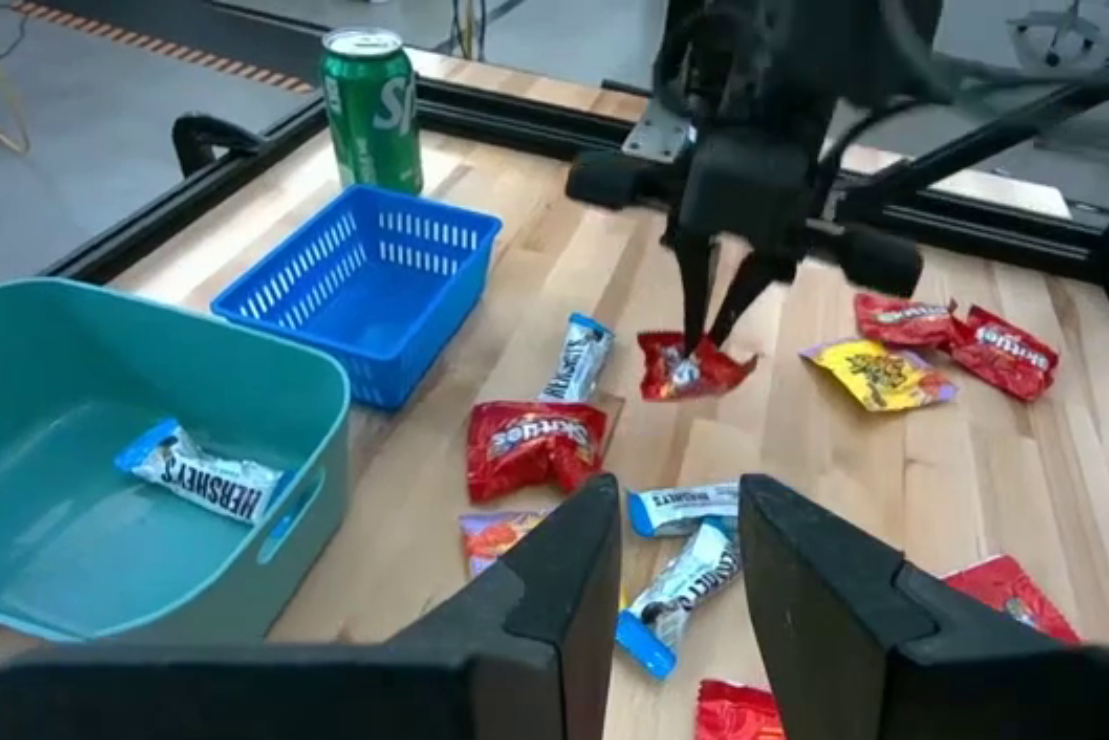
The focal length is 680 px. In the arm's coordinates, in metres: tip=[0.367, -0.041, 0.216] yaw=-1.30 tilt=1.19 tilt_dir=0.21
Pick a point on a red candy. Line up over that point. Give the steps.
Red candy: pixel (537, 441)
Where the gripper would land: below the picture
Error right in the picture: about -0.029 m
Error up in the picture: about 0.183 m
Picture right, in the arm's axes = (cos(yaw), sin(yaw)) = (cos(-1.30), sin(-1.30)) = (0.267, -0.964)
Picture up, in the arm's axes = (-sin(yaw), cos(yaw)) = (0.964, 0.267)
Move = error right * picture right + error up * picture up = -0.029 * (0.267, -0.964) + 0.183 * (0.964, 0.267) = (0.169, 0.077) m
New position = tip + move = (0.367, -0.041) + (0.169, 0.077) = (0.536, 0.036) m
Distance to move = sqrt(0.169^2 + 0.077^2) = 0.186 m
Lined up to begin with (within 0.02 m)? 0.186 >= 0.02, so no
